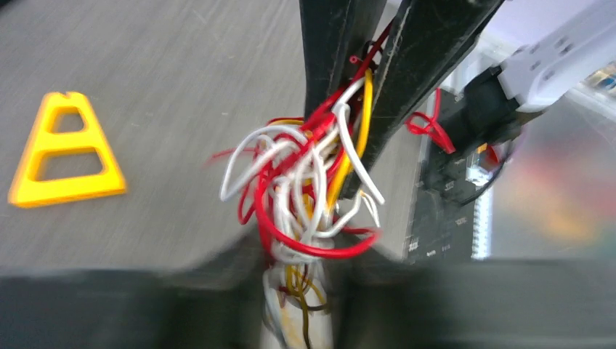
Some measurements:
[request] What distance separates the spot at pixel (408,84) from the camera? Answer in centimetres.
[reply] 8.4
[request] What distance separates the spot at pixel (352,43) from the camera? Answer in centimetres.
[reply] 8.7
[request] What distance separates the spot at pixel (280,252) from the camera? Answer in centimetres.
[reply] 9.4
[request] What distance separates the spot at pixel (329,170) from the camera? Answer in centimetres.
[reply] 9.1
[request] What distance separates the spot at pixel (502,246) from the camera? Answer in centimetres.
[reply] 47.0
